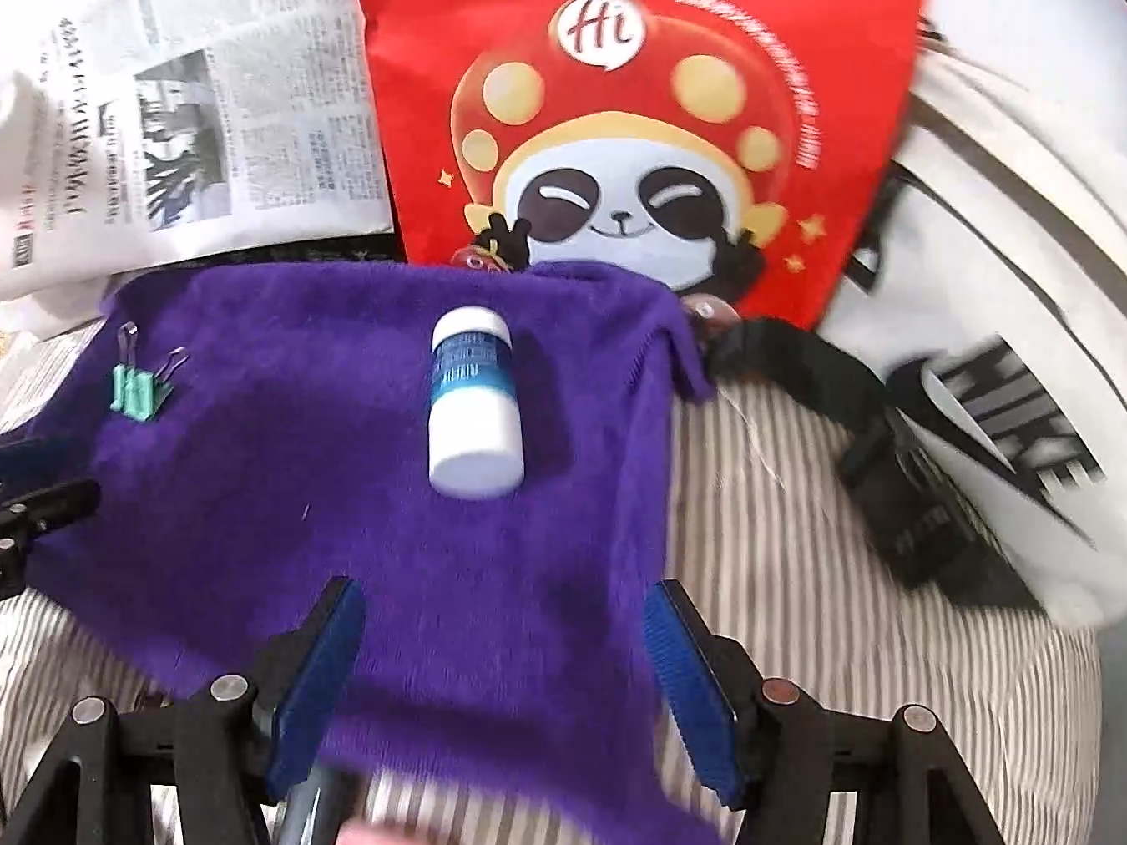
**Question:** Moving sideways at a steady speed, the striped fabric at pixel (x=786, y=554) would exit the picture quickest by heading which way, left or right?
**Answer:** right

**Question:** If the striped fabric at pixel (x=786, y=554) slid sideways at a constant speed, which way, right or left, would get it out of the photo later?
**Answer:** left

